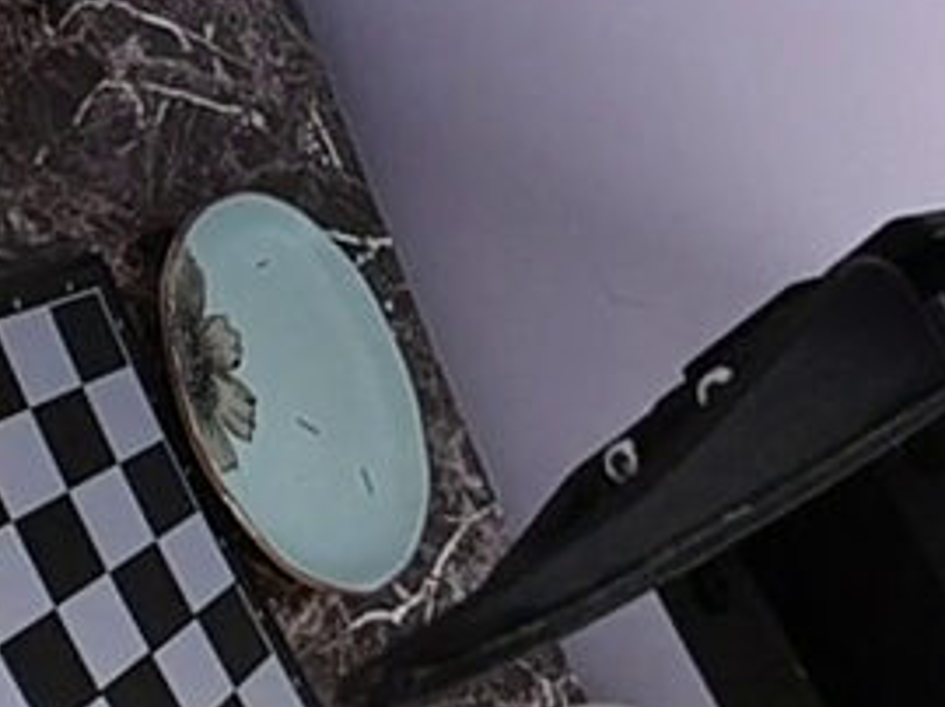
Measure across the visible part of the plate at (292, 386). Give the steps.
True span ≈ 19.2 cm
Opposite edges: (229, 197), (359, 589)
Apparent span = √((359 - 229)² + (589 - 197)²) = 413 px
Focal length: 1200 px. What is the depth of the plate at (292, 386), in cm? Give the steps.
Distance from the camera = focal length × true span / apparent span = 1200 × 19.2 / 413 = 55.8 cm
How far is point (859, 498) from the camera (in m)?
0.16
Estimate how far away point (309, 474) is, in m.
0.54
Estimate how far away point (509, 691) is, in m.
0.63
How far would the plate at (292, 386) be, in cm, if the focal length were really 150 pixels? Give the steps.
Distance from the camera = focal length × true span / apparent span = 150 × 19.2 / 413 = 7.0 cm
